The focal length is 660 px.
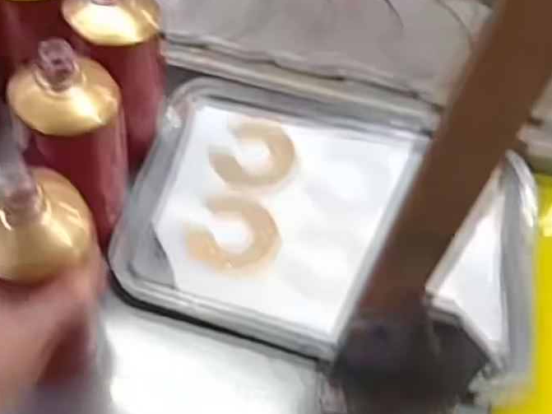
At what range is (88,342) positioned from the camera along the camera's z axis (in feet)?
1.70

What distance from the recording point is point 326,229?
62.3cm

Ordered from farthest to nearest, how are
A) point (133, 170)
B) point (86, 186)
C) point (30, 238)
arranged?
point (133, 170), point (86, 186), point (30, 238)

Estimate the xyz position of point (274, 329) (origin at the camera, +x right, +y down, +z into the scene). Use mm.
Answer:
(-3, 100, 547)

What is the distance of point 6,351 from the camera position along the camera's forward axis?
0.38m

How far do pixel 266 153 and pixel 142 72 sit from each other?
0.16m

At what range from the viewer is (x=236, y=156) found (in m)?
0.66

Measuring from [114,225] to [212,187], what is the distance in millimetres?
108

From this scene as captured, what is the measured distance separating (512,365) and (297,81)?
34.1 cm

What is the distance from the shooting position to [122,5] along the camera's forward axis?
1.740ft

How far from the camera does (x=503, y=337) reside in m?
0.58

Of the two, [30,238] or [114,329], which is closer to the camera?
[30,238]

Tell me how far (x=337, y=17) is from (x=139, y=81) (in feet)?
0.98

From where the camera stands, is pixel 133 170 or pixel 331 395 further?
pixel 133 170

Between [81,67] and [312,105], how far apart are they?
0.983ft

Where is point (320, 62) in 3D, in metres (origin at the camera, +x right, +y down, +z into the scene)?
(0.045, -0.155, 0.731)

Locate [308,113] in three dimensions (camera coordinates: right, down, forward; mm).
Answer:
(31, -97, 699)

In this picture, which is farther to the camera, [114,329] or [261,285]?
[114,329]

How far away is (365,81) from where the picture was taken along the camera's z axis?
71.5 cm

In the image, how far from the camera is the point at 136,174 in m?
0.61

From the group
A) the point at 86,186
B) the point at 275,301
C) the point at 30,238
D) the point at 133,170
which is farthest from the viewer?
the point at 133,170

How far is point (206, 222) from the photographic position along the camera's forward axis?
0.61 metres

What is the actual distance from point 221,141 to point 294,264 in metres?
0.15
